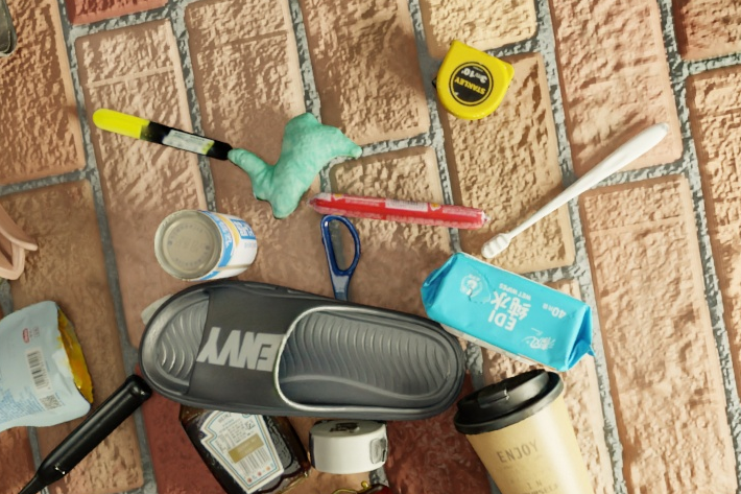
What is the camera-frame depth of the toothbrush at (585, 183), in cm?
78.4
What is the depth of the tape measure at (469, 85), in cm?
78.2
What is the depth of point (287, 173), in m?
0.789
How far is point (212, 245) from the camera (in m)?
0.737
